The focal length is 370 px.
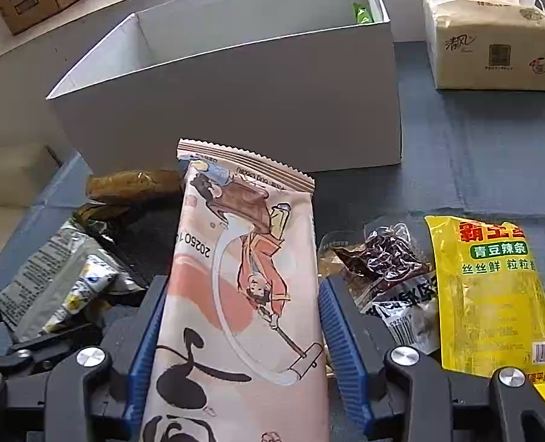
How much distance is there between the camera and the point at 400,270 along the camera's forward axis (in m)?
0.192

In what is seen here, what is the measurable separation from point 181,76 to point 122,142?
0.092 meters

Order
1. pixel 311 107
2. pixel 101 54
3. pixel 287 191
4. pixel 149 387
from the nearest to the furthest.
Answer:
pixel 149 387, pixel 287 191, pixel 311 107, pixel 101 54

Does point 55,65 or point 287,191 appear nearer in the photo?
point 287,191

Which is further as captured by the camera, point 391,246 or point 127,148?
point 127,148

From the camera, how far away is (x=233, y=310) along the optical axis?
0.101 m

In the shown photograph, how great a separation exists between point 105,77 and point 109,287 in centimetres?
27.0

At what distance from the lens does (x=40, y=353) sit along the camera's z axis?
0.493ft

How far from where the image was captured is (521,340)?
0.524ft

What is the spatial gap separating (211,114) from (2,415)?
246mm

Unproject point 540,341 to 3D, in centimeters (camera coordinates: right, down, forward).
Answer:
(14.8, 6.9, 15.9)

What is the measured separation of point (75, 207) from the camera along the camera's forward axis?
1.175ft

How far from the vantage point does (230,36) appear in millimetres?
410

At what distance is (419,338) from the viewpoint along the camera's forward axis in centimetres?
17.0

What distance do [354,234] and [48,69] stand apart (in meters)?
0.676

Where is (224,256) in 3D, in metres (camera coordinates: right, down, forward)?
(-0.014, 0.011, 0.112)

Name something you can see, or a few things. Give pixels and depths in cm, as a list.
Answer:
- white box (240, 86): 24.6 cm
- pink packet (240, 316): 10.1 cm

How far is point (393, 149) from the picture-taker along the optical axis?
275 millimetres
